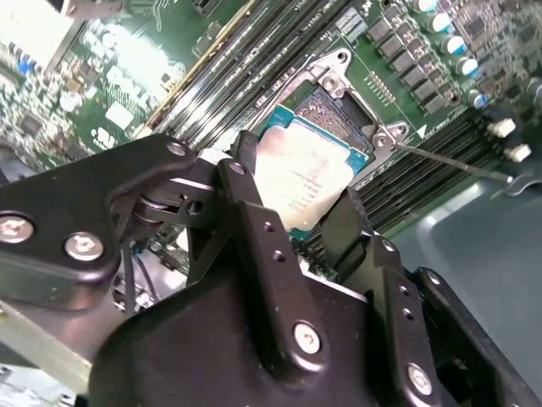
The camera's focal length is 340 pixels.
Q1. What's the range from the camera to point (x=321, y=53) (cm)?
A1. 17.8 centimetres

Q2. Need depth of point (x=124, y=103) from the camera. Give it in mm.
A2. 197 millimetres

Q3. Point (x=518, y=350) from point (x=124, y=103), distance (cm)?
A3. 23.3 centimetres

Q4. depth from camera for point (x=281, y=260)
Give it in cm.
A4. 8.3 centimetres

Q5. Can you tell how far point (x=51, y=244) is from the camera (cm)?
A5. 6.1 centimetres

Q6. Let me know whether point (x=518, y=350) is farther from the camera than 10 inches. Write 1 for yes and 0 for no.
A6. 0

